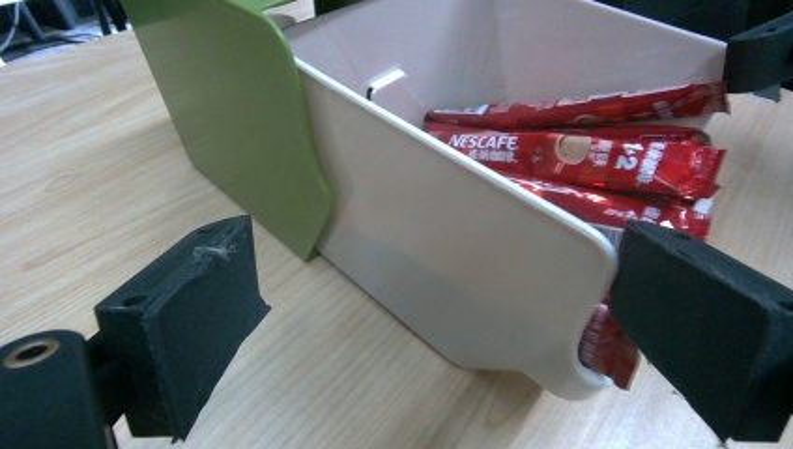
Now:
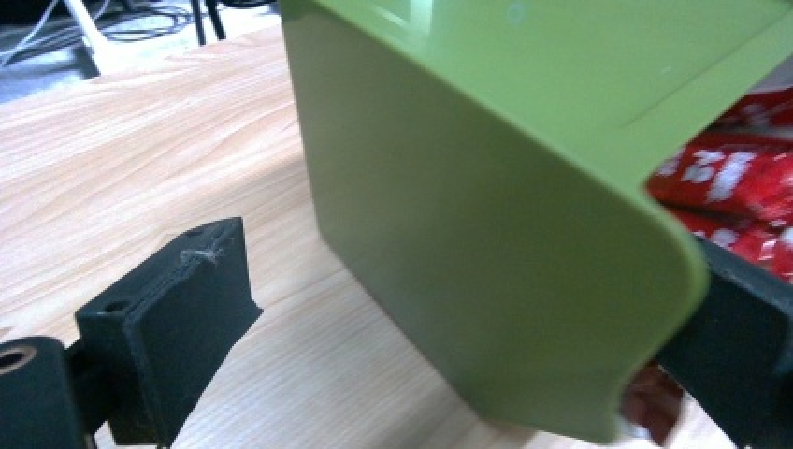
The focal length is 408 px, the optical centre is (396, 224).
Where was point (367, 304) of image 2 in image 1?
[227, 205]
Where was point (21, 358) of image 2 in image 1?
on the gripper
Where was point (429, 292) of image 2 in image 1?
[243, 161]
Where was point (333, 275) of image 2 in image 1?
[202, 190]
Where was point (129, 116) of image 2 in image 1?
[22, 96]
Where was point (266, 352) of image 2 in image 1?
[142, 244]
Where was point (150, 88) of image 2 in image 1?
[42, 74]
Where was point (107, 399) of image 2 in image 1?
on the gripper
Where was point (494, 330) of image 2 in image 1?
[271, 163]
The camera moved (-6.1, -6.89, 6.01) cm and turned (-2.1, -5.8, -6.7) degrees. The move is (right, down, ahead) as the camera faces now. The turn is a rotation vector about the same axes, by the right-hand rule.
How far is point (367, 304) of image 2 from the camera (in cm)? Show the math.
Same point in image 1: (227, 205)
Lens distortion: small
Without the rotation = (227, 205) rotated by (2.1, 5.8, 6.7) degrees = (277, 174)
Shift in y = 174 - 304 = -130 px
Pixels from centre = 174 - 224 = -50 px
Depth = (focal length · move down - pixels from centre · move ahead) / shift = (408 · (-6.89) - (-50) · 6.01) / (-130) = (-2811.12 - (-300.5)) / (-130) = -2510.62 / (-130) = 19.3 cm
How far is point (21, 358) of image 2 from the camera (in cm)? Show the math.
Same point in image 1: it moves with the camera, so can't triangulate
Depth by eye ≈ 5.6 cm
